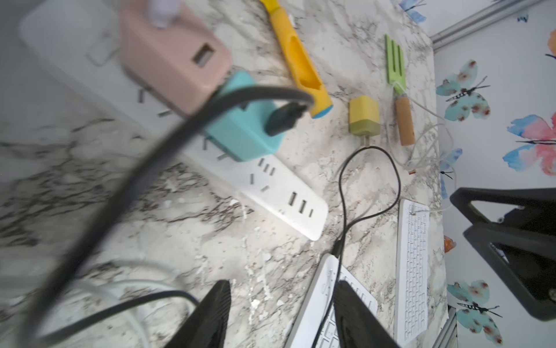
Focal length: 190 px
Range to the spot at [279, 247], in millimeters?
199 millimeters
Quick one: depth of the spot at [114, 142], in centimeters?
12.3 centimeters
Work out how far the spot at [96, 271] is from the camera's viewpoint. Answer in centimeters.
11.6 centimeters
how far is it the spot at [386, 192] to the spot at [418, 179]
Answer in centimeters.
15.8 centimeters
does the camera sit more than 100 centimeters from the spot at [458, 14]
nope
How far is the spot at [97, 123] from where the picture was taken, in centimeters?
11.8 centimeters
